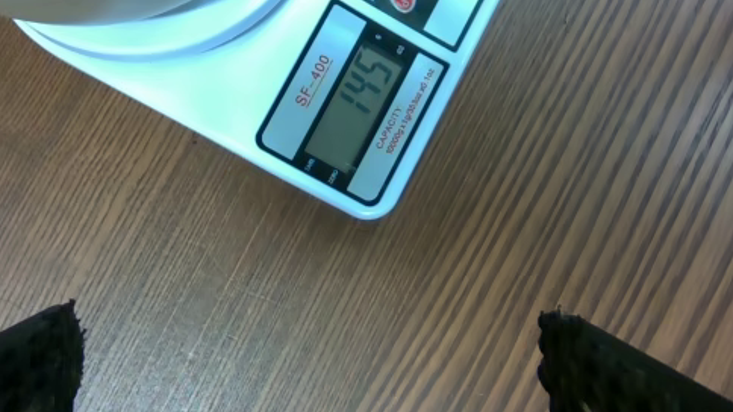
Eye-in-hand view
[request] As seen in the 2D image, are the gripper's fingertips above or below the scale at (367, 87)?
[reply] The gripper's fingertips appear below the scale at (367, 87) in the 2D image.
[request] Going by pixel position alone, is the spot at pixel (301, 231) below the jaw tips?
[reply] No.
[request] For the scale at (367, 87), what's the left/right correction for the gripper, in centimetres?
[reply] It's 1.9 centimetres to the right.
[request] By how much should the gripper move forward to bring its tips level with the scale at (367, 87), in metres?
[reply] 0.123 metres.
